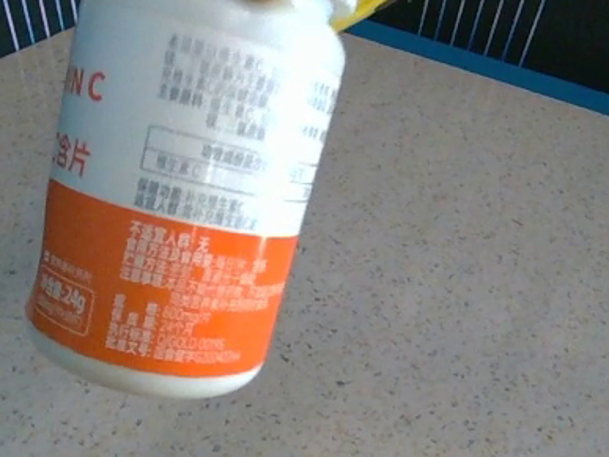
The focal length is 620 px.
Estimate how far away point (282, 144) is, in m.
0.092
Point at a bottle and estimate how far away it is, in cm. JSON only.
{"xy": [200, 90], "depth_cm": 8.6}
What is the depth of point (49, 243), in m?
0.098
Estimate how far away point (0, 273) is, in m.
0.353
